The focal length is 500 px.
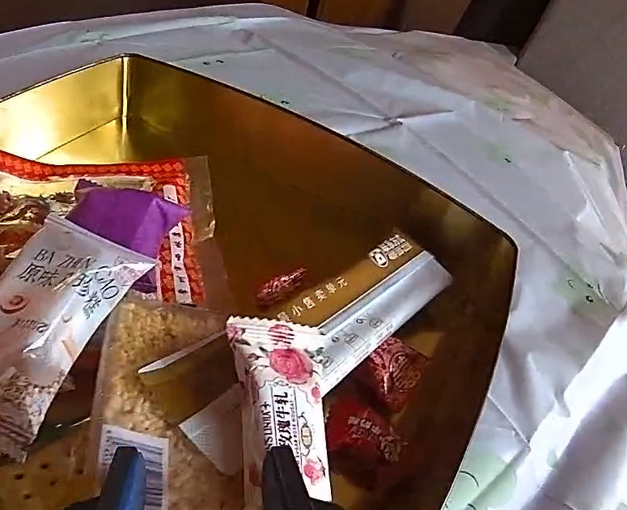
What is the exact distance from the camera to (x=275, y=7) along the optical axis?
627 millimetres

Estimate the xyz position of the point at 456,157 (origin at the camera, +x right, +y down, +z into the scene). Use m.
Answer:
(0.127, -0.086, 0.418)

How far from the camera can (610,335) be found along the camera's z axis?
0.965ft

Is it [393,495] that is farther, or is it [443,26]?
[443,26]

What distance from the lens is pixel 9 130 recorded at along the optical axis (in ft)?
0.808

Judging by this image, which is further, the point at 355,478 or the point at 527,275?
the point at 527,275

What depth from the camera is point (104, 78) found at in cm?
29.7

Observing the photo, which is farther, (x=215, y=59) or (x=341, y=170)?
(x=215, y=59)

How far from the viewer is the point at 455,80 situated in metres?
0.604

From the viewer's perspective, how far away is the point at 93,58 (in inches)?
15.97

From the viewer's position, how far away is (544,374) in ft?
0.848

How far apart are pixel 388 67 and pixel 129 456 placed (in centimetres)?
53.7

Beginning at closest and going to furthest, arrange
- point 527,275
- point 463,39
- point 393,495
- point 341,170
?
point 393,495 < point 341,170 < point 527,275 < point 463,39

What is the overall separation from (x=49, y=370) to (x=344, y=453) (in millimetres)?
110

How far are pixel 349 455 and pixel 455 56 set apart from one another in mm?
690

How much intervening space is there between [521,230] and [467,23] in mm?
881

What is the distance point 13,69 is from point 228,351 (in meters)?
0.373

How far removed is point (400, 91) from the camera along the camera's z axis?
485 mm

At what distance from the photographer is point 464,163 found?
0.414m

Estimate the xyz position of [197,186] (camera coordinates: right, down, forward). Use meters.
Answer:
(-0.063, -0.039, 0.270)

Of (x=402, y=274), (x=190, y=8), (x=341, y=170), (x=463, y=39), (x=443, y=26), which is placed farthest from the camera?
(x=443, y=26)

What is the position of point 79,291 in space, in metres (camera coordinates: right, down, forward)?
(-0.076, 0.011, 0.149)

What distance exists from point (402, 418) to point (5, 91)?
1.243 ft
